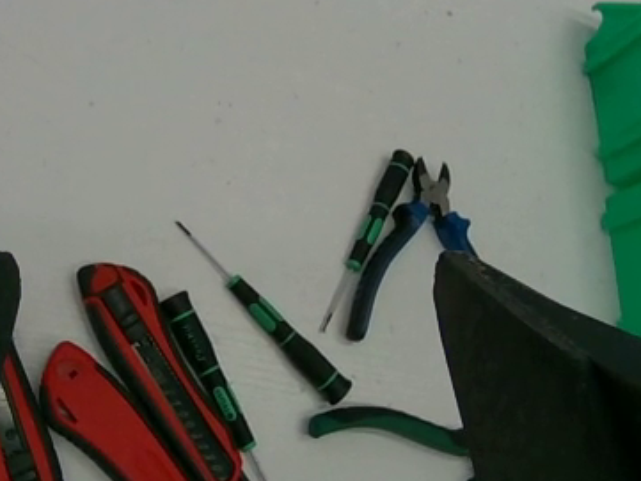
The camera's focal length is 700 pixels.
### Does the gap between the lens and the green-black screwdriver @ (292, 343) exceed 800 millimeters? Return a boolean.
false

### Tell me how far it is between the green-black screwdriver @ (292, 343) and point (633, 410). Roughly is fine. Tell me briefly.
349 millimeters

### What's the spatial distance between point (496, 222) and point (622, 352)? Roughly is fine. Tell me briefly.
~453 millimeters

